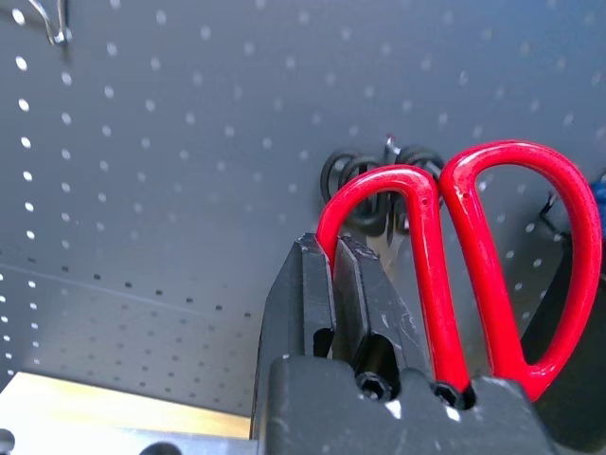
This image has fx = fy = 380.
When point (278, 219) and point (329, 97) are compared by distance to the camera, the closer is point (329, 97).
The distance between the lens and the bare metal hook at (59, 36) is 19.8 cm.
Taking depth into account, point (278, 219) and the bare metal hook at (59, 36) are 16.0 cm apart.
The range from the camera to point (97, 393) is 35.3 cm.
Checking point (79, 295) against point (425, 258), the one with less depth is point (425, 258).
